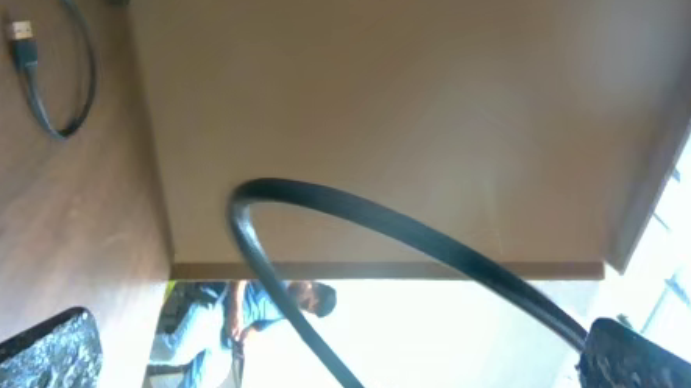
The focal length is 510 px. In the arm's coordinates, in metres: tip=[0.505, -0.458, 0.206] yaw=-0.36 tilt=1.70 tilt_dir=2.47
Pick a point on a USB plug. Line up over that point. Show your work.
USB plug: at (24, 39)
Where the gripper would land: left of the picture
Offset right in the picture ≈ -0.304 m, ignoring height (the point only appears right of the landing spot because of the viewpoint)
Offset up in the picture ≈ 0.099 m
Picture right, in the arm's axes = (cos(yaw), sin(yaw)) = (cos(-0.36), sin(-0.36)) = (0.936, -0.352)
Picture up, in the arm's axes = (-sin(yaw), cos(yaw)) = (0.352, 0.936)
Move = offset right × picture right + offset up × picture up = -0.304 × (0.936, -0.352) + 0.099 × (0.352, 0.936) = (-0.250, 0.200) m
Target = tip + move = (0.505, -0.458) + (-0.250, 0.200) = (0.255, -0.258) m
Length of the move = √((-0.250)² + 0.200²) = 0.320 m
Lined up to begin with (within 0.02 m)? 0.320 ≥ 0.02, so no
